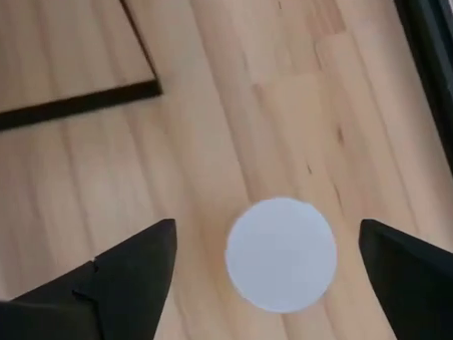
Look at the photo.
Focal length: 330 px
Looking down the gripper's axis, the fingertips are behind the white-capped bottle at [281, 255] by 0.017 metres.
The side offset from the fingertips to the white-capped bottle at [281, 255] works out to 0.006 metres right.
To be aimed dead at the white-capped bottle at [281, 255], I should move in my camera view down.
